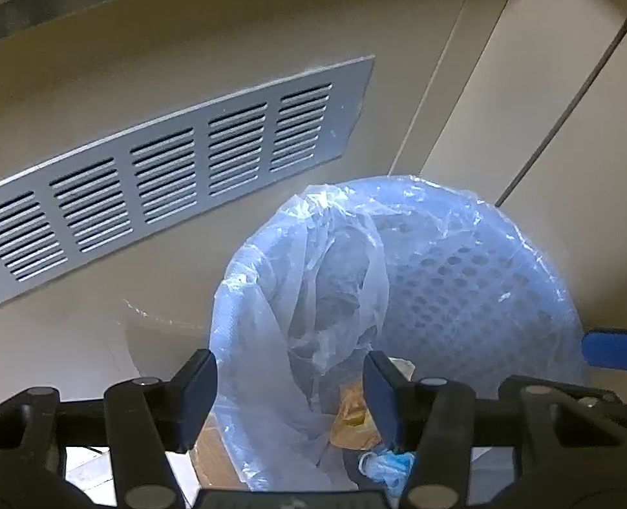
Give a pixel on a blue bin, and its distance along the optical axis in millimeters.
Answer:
(486,287), 344 millimeters

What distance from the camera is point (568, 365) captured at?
0.919ft

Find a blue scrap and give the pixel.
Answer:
[392,469]

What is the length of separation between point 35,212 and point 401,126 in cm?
22.8

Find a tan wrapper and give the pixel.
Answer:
[351,416]

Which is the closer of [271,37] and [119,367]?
[271,37]

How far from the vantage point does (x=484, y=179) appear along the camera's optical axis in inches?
13.32

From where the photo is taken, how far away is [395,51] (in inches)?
9.22

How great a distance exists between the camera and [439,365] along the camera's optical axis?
39.3cm

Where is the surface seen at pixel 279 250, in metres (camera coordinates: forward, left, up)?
(0.291, 0.021, 0.002)

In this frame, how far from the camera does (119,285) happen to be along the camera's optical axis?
26.9 centimetres

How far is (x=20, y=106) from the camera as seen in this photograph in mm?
137

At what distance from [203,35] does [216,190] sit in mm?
101

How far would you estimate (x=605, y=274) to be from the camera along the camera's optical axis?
0.271m

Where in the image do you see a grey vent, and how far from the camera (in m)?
(150, 186), 0.215 m

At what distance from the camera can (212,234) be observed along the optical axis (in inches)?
11.17

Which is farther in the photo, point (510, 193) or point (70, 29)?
point (510, 193)

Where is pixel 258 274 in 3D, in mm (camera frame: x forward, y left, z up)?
(278, 32, -12)

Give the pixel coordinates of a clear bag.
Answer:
(337, 274)

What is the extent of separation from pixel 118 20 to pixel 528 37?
0.233 m

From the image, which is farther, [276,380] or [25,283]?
[276,380]

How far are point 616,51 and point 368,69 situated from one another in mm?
139
